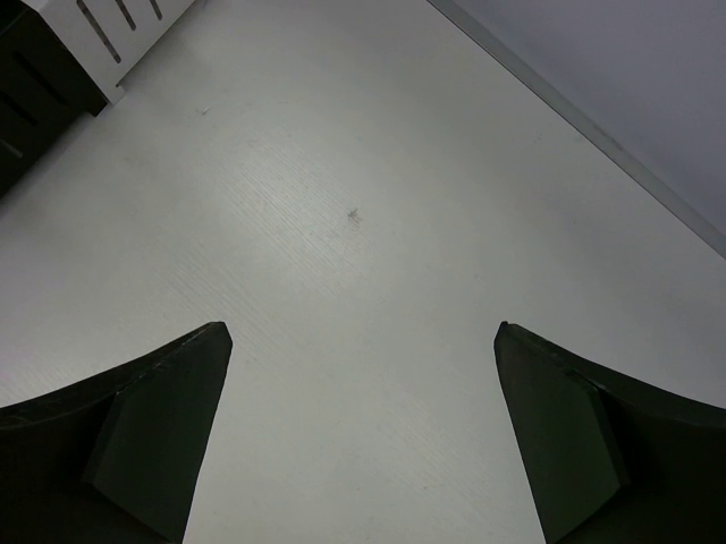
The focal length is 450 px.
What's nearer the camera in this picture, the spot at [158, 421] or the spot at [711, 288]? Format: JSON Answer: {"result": "spot at [158, 421]"}
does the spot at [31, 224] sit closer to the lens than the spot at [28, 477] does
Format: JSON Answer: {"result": false}
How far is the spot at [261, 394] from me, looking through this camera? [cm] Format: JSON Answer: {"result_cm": 42.0}
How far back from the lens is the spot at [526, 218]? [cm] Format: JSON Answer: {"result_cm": 48.1}
